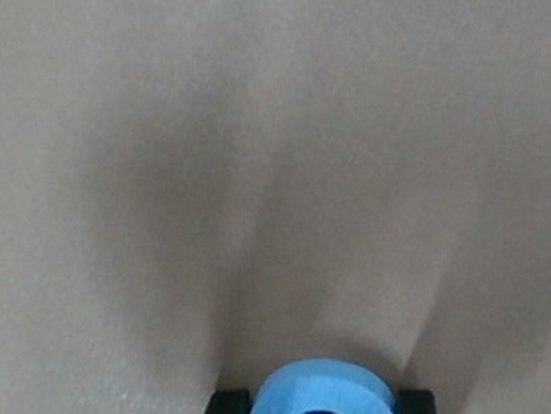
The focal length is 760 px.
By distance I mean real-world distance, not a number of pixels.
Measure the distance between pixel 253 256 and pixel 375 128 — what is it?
3.5cm

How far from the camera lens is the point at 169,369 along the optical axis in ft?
0.532

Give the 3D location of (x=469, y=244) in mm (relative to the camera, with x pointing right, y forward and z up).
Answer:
(39, 151, -8)

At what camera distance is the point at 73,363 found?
16.4 cm

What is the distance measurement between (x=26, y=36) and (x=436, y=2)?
78 millimetres

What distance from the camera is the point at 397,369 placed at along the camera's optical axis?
0.158 meters

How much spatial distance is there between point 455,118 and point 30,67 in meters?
0.082

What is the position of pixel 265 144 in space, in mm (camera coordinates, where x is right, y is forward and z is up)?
(-2, 150, 12)

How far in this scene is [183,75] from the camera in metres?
0.148

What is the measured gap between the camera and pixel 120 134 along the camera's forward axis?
0.497ft

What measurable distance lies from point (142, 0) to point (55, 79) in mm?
23

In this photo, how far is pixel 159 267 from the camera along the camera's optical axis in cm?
15.7

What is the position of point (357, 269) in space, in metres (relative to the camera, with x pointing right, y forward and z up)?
(0.017, 0.154, -0.013)

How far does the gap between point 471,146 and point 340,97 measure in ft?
0.091

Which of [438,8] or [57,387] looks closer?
[438,8]

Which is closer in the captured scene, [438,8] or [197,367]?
[438,8]

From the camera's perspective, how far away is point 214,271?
0.156 metres

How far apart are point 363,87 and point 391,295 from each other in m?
0.043

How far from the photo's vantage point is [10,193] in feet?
0.513

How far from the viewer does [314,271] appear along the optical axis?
0.508 feet
